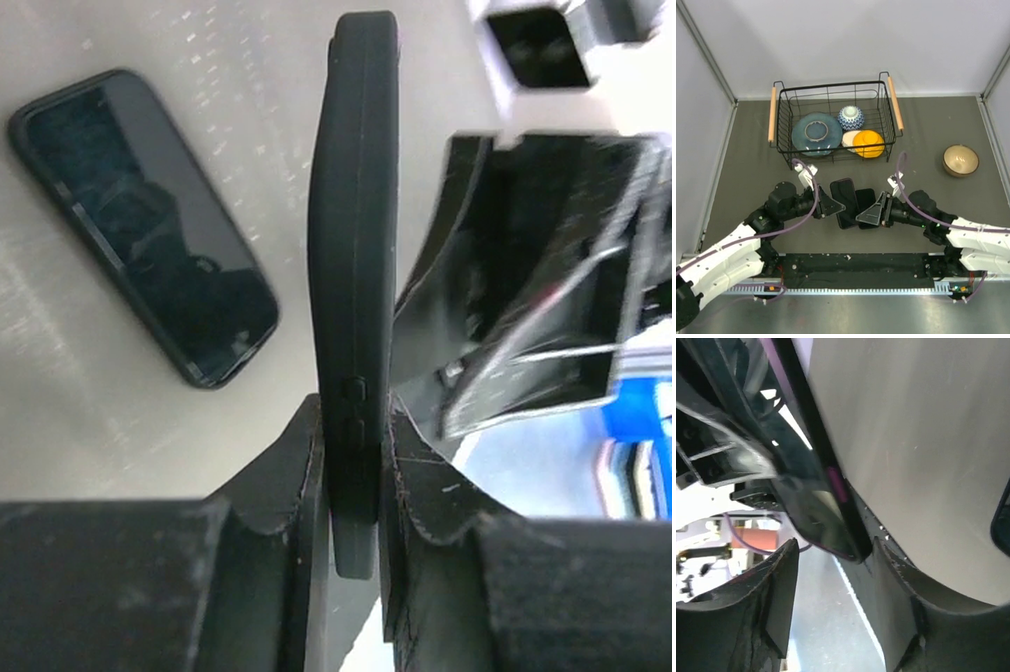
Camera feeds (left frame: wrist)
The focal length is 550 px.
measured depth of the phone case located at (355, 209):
77 mm
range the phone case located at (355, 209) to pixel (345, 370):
26 mm
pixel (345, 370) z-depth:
89 mm
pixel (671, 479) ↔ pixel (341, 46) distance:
924 mm
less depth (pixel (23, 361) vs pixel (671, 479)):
Pixel (23, 361)
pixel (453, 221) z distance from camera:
229 mm
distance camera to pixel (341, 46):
87 mm
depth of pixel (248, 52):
337 mm
